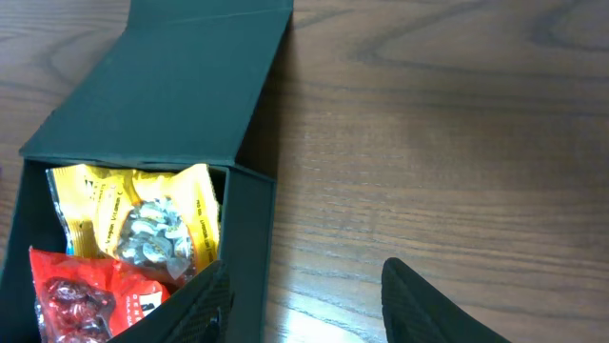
[INFO] 3D distance between the point at 29,38 and the point at 397,112 (m): 0.470
[INFO] estimated depth of the point at 232,183 (m): 0.204
[INFO] the point at 578,232 depth value (m): 0.212
